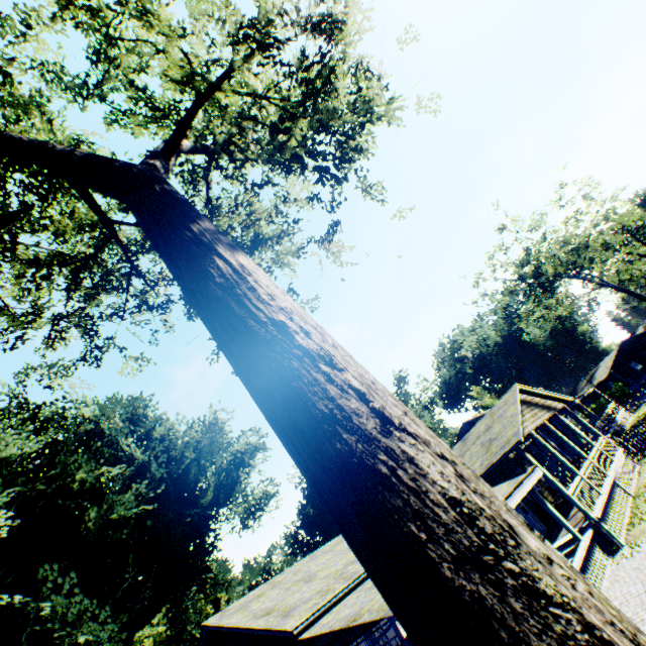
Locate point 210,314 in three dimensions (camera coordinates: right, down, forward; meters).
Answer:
(-0.69, -0.05, 1.97)

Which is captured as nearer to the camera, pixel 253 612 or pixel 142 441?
pixel 253 612

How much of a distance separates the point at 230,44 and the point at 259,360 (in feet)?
17.2

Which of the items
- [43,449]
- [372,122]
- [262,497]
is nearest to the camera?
[372,122]

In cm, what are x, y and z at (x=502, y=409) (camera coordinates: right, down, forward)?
(991, 477, 1786)

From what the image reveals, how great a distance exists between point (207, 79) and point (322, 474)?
6.25 meters

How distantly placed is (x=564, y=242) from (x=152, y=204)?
138 feet

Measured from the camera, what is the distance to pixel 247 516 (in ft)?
129

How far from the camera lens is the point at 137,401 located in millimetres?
36469

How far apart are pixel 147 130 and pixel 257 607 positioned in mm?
14919

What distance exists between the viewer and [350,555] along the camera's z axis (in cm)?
1314

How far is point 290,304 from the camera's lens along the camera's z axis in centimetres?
187

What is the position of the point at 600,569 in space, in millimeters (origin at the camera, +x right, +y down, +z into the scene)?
(9302, 8285, 10844)

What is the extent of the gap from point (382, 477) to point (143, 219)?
294cm

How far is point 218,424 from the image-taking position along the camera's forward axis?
138 ft

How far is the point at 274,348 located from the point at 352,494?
2.38ft

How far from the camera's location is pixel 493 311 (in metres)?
43.2

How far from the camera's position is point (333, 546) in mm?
16078

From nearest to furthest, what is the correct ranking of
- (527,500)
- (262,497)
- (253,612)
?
(253,612), (527,500), (262,497)

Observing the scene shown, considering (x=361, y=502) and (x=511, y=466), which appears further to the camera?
(x=511, y=466)

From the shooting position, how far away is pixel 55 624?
2188 cm

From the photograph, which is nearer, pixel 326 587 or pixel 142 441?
pixel 326 587

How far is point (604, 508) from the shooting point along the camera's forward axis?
1337 cm
